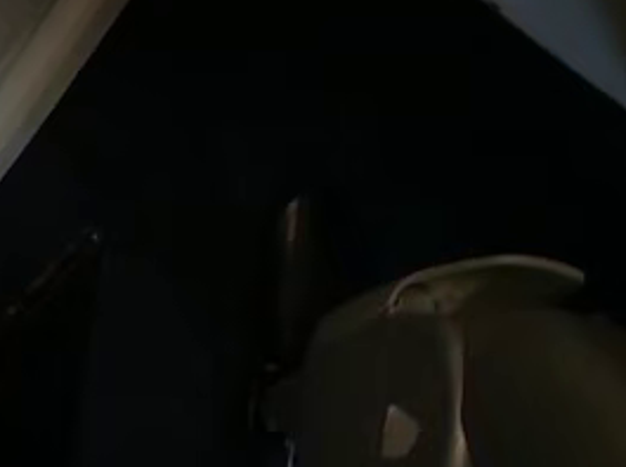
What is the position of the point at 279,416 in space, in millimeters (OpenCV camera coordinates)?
(-18, 102, 556)

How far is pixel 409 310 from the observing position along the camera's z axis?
30.8cm

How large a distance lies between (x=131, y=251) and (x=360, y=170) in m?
0.149

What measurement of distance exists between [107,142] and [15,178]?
5.5 cm

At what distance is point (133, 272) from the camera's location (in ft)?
1.866

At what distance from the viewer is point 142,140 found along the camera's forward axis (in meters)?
0.563

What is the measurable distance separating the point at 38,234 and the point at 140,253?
0.191ft

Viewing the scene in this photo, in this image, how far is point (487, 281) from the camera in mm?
315

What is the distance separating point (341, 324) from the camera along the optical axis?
0.358 metres

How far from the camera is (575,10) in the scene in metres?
0.612

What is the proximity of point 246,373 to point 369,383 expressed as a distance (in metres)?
0.287

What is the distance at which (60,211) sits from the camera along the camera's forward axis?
55.6 cm

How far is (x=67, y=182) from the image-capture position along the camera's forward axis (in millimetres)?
555

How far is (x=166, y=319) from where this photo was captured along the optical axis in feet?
1.890

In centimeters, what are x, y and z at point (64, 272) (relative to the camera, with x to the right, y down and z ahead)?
(-2.8, 0.4, 11.2)

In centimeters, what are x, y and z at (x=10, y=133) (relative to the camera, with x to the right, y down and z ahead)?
(-16.9, -5.7, 54.3)
